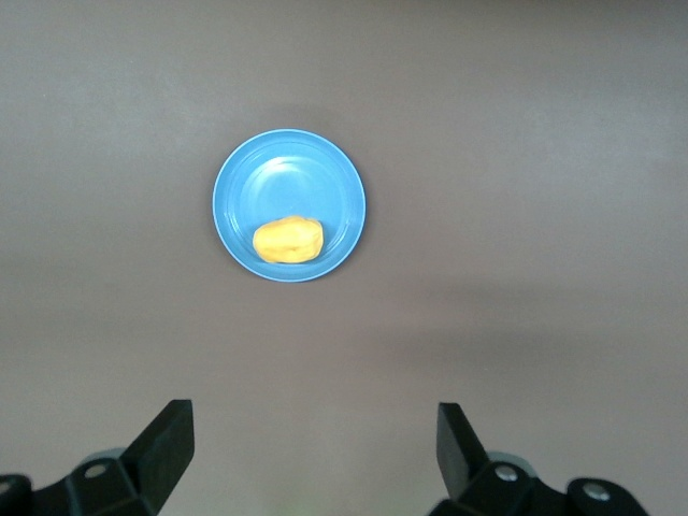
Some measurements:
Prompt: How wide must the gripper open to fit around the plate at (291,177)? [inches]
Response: 8 in

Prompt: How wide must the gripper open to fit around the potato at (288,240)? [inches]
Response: 2 in

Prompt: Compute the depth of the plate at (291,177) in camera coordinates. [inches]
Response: 22 in

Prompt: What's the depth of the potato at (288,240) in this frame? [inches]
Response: 21 in

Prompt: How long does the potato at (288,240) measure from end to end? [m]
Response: 0.09 m

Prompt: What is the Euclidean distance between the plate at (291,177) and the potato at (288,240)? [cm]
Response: 9 cm

